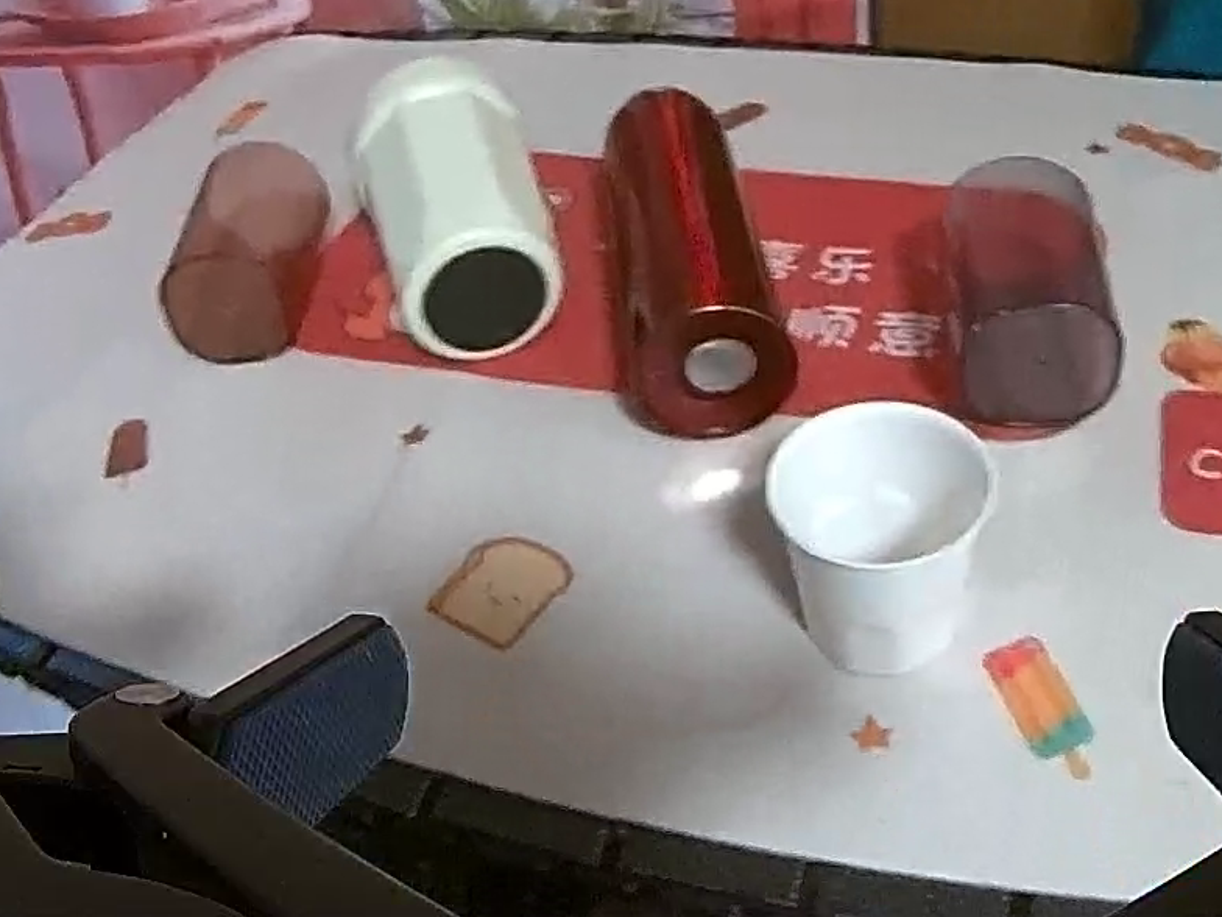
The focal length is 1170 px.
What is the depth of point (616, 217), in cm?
51.8
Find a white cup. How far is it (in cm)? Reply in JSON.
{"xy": [879, 493], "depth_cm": 36.7}
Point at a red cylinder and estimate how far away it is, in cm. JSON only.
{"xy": [705, 345], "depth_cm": 42.9}
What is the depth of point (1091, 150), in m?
0.605
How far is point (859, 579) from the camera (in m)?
0.323
